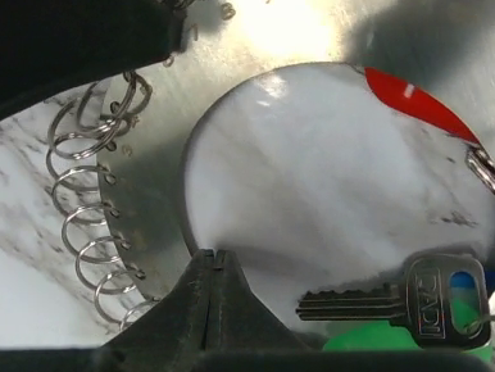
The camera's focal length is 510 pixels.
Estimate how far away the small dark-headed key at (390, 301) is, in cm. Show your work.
Actual span ≈ 4.9 cm
Edge pixels: (300, 301), (487, 301)
Span in pixels = 487 - 300 = 187 px
Depth = focal length · actual span / span in pixels = 510 · 4.9 / 187 = 13.4 cm
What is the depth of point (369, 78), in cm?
11.7
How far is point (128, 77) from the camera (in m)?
0.139
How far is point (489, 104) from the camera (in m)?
0.110
